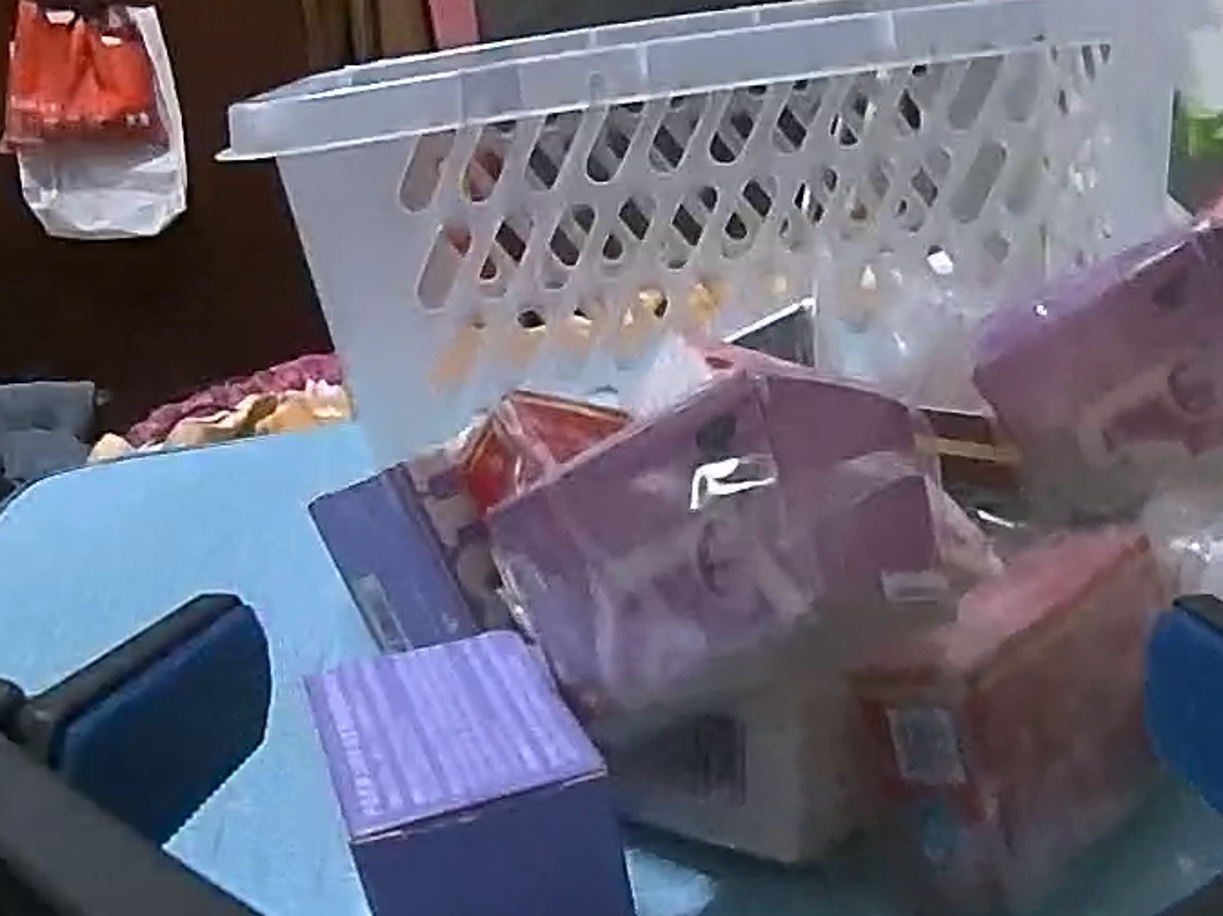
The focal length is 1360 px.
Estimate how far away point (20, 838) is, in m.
0.074
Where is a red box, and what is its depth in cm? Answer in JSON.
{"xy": [1007, 729], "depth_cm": 18.9}
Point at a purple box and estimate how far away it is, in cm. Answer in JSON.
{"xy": [471, 802], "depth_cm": 17.9}
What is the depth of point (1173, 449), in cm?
23.5
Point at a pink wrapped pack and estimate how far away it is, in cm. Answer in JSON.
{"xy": [725, 557], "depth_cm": 18.5}
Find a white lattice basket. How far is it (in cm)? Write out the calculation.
Pixel: (744, 175)
Edge pixels: (308, 257), (1163, 180)
Apparent span = √((1163 − 308)² + (257 − 180)²) = 858 px
Actual span ≈ 24.3 cm
Depth = focal length × actual span ÷ apparent span = 1360 × 24.3 ÷ 858 = 38.5 cm
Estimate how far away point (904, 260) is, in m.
0.369
